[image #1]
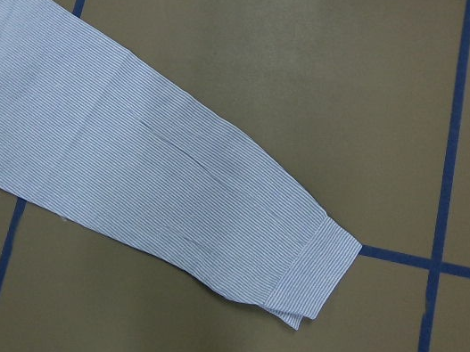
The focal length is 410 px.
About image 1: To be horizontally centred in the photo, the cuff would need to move left.
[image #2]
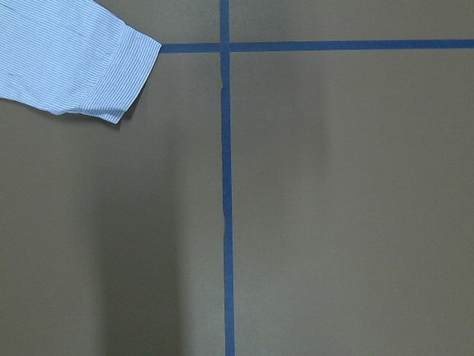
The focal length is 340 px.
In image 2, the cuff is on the left.
